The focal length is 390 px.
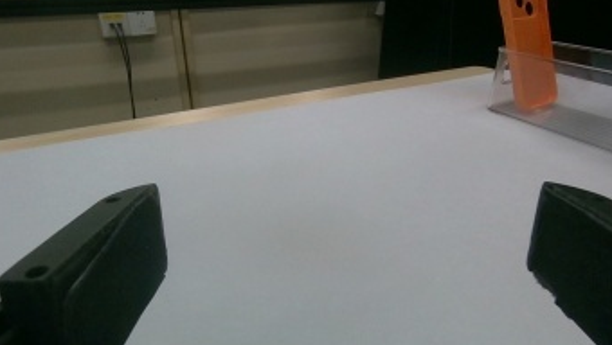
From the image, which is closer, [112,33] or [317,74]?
[112,33]

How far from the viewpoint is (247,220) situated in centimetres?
27.1

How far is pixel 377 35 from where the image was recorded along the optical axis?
1.86 metres

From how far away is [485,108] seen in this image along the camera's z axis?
478 mm

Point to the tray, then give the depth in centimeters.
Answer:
(609, 130), 37.4 centimeters

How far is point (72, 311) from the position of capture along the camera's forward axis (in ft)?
0.20

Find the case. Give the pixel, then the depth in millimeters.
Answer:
[526,40], 452 millimeters

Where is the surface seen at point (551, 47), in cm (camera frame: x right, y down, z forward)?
(29.7, -15.1, 46.9)

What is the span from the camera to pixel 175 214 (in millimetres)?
275

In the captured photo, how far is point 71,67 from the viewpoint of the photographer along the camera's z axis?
49.77 inches

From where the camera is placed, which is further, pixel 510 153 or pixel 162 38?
pixel 162 38

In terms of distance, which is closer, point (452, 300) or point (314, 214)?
point (452, 300)

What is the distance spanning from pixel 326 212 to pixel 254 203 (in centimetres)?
5.4

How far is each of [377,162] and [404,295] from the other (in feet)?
0.51

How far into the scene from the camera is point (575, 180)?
32.5 centimetres

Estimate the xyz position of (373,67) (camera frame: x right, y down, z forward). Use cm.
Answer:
(33.4, -52.1, 193.6)

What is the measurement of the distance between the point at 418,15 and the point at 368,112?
1.15m

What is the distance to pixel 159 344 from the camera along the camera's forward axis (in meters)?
0.18

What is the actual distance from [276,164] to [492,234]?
17.9 cm
